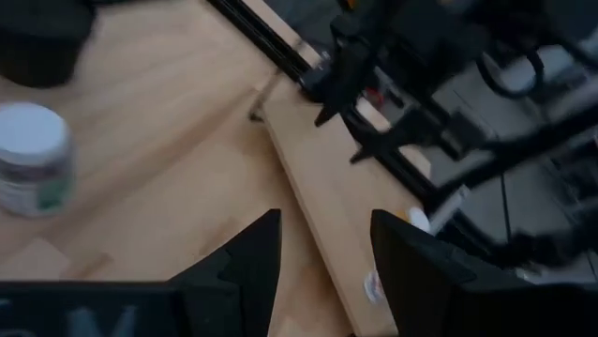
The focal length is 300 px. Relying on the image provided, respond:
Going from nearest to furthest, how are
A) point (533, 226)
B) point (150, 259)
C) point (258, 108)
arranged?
point (150, 259)
point (258, 108)
point (533, 226)

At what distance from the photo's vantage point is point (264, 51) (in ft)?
2.286

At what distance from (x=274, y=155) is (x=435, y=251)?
1.576ft

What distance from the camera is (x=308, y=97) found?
694 mm

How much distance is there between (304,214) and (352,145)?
0.193m

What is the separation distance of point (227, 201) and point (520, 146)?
0.547m

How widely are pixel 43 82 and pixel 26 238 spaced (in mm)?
193

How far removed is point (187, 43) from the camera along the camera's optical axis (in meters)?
0.570

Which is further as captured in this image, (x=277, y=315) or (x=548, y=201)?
(x=548, y=201)

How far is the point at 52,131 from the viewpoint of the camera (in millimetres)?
251

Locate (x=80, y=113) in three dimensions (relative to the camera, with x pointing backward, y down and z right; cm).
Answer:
(-38.9, -7.1, -28.1)

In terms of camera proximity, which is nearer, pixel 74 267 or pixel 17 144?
pixel 17 144

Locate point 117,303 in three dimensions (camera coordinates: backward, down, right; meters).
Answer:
(-0.034, 0.015, -0.020)

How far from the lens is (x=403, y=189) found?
72.8cm

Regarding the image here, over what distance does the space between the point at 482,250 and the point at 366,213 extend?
420mm

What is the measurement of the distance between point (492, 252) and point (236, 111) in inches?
28.11

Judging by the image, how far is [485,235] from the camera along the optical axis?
790 millimetres

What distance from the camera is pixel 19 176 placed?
0.804 feet

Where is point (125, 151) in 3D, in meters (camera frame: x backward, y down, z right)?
(-0.395, -0.022, -0.227)

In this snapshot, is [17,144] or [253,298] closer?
[253,298]

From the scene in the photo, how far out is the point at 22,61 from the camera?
1.085 ft

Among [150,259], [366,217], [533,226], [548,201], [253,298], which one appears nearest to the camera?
[253,298]

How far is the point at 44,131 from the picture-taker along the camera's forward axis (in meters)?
0.247
